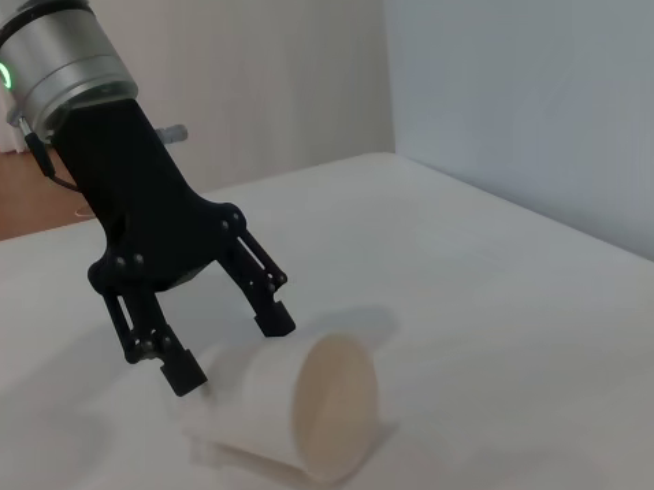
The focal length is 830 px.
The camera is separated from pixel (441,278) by 0.60 metres.
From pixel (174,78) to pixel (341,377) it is 1.65 metres.
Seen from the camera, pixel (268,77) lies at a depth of 1.46 metres.
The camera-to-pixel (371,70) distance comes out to 1.14 metres.
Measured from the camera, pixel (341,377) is 0.42 metres away.
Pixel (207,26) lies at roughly 1.66 metres from the camera.
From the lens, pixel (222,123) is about 1.75 metres away.
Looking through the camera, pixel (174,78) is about 1.96 metres away.
